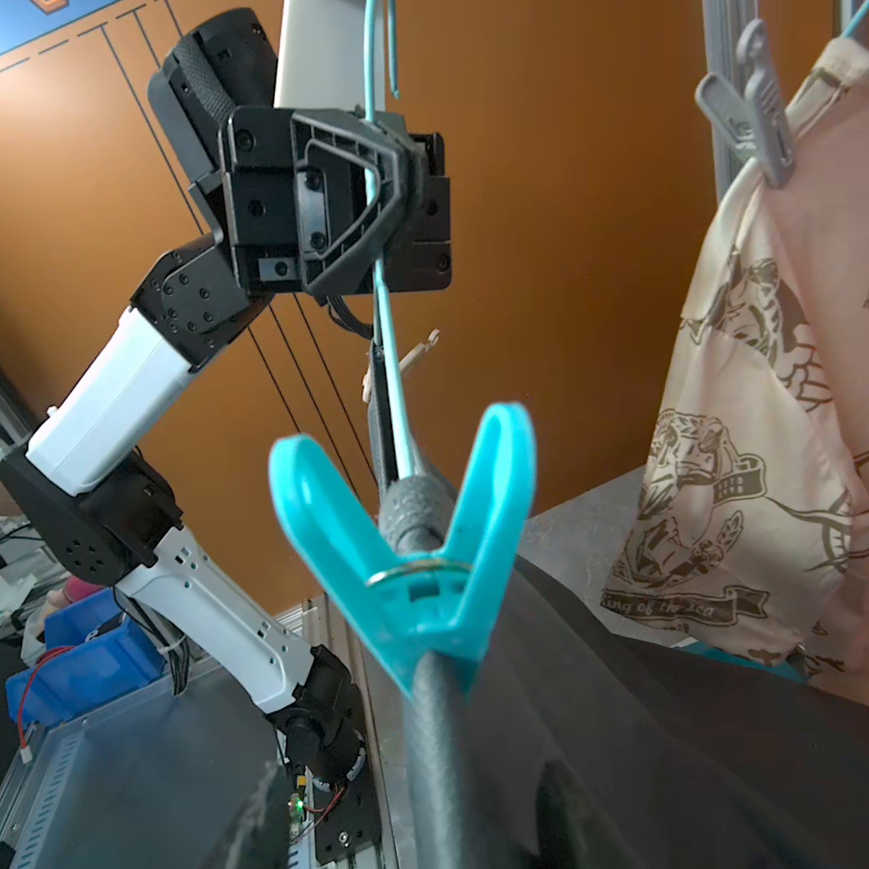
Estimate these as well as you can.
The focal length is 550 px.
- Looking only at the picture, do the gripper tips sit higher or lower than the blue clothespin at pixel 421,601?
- lower
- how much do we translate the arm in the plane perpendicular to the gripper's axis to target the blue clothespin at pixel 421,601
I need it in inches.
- 0.0 inches to the right, then 1.2 inches up
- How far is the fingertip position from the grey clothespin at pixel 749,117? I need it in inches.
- 11.1 inches
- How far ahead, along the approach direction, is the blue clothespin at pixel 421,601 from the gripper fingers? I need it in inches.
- 0.4 inches
